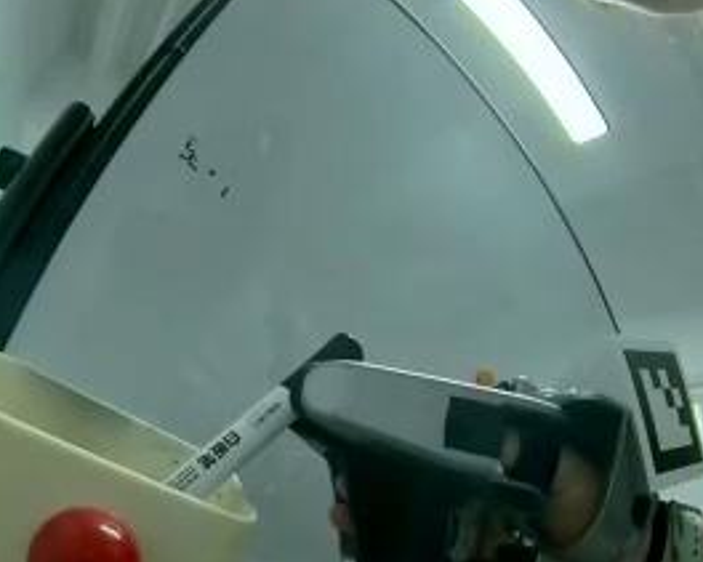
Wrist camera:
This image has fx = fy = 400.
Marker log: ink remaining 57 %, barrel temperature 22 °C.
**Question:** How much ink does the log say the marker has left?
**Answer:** 57 %

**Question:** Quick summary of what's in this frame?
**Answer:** A gripper holds a white marker with a black cap over a cream container, with a pale whiteboard-like surface with a few black marks behind it.

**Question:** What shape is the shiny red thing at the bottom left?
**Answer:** Round, like a ball or dome

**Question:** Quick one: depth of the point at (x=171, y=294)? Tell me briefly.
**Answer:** The distance between the lens and the point at (x=171, y=294) is 24.1 cm.

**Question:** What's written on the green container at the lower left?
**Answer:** The container is cream, not green, and no writing is visible on it.

